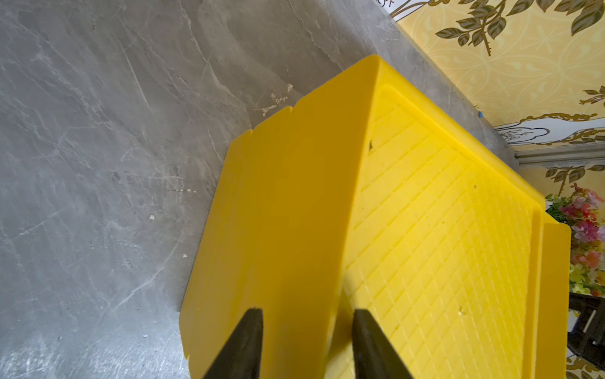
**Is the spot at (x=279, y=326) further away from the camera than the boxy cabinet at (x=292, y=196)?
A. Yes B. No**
B

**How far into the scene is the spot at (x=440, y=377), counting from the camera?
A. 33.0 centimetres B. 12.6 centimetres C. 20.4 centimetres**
B

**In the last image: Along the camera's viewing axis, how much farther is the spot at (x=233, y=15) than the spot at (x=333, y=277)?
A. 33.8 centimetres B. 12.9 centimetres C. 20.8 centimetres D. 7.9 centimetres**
C

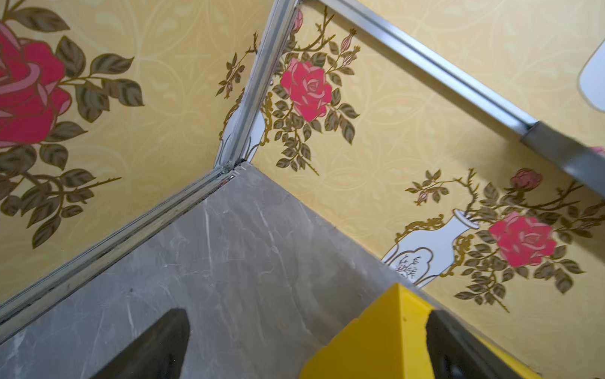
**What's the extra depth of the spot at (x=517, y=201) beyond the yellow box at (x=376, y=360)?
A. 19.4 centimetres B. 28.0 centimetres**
B

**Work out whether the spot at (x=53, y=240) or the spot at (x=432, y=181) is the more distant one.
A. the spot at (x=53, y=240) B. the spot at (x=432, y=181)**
B

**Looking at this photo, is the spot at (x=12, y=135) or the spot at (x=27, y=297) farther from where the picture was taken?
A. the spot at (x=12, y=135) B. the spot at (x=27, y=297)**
B

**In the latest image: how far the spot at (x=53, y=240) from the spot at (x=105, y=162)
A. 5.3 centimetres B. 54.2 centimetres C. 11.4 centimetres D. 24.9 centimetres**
C

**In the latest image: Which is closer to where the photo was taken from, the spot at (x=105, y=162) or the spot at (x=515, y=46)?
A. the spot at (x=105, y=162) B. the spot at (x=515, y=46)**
A

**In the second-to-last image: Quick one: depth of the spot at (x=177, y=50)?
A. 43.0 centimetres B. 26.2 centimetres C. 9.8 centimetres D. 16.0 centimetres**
B

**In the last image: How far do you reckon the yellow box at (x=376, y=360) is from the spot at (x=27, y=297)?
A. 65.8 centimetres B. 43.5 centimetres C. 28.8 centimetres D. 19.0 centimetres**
B

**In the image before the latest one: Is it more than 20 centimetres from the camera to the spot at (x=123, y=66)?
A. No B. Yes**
B

